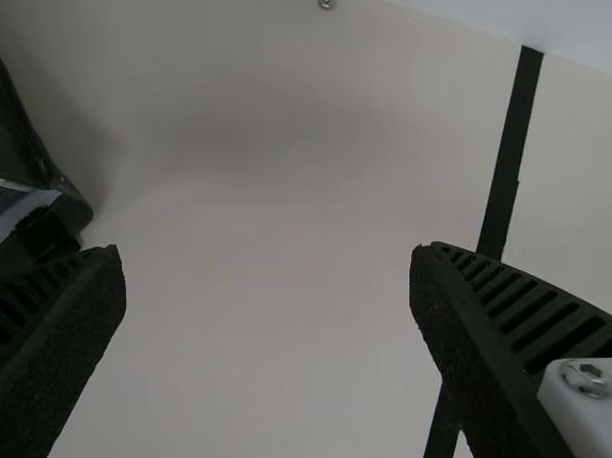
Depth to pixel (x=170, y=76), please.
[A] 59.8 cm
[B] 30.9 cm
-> [B]
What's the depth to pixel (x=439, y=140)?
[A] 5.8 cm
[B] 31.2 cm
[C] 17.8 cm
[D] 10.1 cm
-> [B]
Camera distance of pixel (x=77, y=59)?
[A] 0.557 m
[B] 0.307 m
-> [B]
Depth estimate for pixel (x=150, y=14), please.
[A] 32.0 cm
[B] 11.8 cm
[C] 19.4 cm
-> [A]
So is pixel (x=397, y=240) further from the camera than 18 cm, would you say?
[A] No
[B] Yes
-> [B]
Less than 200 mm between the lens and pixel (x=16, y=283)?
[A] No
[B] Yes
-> [B]
